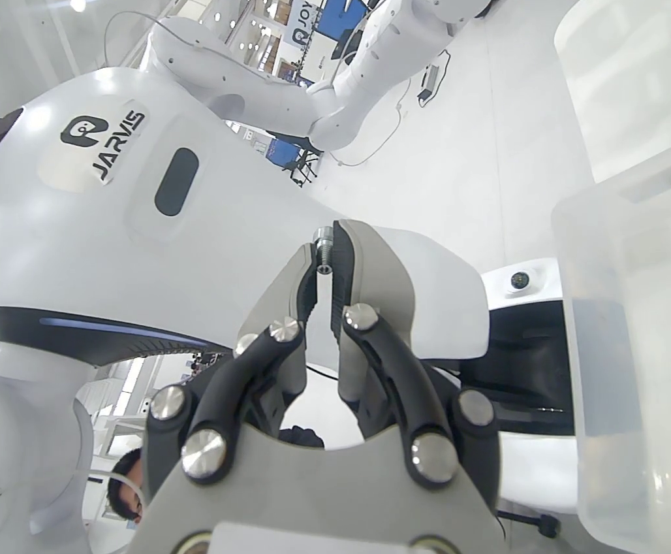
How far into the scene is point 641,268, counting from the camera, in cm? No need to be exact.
Looks like 34 centimetres.
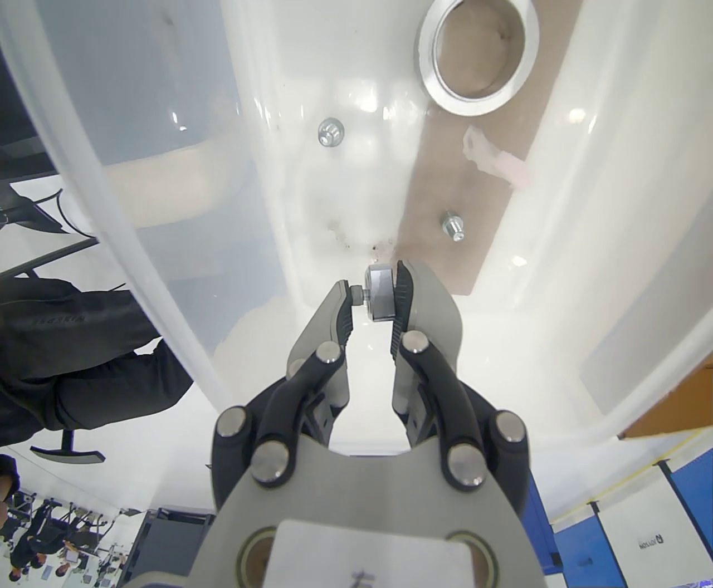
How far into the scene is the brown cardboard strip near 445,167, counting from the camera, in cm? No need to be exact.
Looks like 15 centimetres.
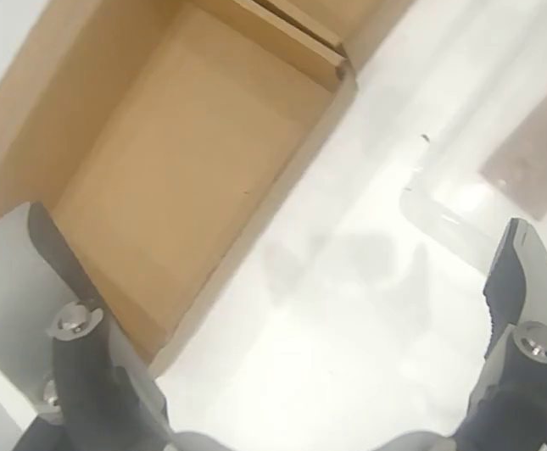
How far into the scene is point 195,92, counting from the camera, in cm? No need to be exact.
Looks like 39 centimetres.
